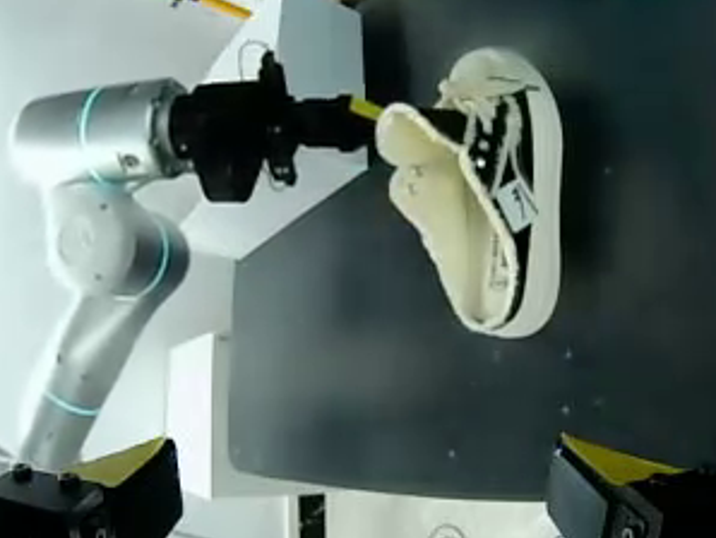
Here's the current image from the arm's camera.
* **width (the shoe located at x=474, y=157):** 135mm
